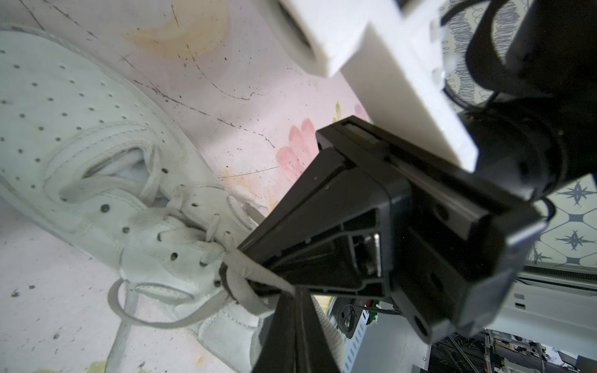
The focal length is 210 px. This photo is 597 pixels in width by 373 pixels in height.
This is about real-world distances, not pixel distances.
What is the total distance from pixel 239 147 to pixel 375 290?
0.190 metres

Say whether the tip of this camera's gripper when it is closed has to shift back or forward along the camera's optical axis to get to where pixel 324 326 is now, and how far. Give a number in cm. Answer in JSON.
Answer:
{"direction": "back", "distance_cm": 2.6}

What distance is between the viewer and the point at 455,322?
7.7 centimetres

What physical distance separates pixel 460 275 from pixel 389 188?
0.108ft

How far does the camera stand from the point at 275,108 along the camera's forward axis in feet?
0.928

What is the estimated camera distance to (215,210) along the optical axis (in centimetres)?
13.5

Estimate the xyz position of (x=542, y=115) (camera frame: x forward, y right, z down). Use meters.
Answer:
(0.098, 0.116, -0.029)

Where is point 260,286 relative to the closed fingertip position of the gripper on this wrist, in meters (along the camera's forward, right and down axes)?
(0.002, -0.016, -0.005)

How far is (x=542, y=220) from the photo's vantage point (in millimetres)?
57

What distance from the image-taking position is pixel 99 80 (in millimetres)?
118

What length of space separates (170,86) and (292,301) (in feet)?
0.662

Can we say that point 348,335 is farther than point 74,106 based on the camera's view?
Yes

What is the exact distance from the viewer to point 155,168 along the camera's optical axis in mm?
114

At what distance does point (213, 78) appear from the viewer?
0.221 meters

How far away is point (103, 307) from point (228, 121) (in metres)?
0.180

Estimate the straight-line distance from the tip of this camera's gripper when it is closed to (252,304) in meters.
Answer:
0.019

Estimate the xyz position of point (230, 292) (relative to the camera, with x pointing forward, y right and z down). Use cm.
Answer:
(9.8, -3.0, 4.9)

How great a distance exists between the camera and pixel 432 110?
0.064 metres

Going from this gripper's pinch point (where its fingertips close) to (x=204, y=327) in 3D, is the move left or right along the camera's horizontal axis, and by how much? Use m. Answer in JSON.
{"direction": "left", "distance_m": 0.051}

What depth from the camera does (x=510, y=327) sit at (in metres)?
0.246

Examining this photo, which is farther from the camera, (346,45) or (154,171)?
(154,171)

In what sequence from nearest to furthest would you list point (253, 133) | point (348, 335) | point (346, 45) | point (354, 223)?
point (346, 45) < point (354, 223) < point (253, 133) < point (348, 335)

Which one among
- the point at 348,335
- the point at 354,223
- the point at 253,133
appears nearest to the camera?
the point at 354,223

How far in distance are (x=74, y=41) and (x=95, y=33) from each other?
0.016 meters

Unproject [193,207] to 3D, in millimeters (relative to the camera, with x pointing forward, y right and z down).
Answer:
(124, -60, 15)

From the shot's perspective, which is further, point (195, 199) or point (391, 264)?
point (195, 199)

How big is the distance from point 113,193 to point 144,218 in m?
0.018
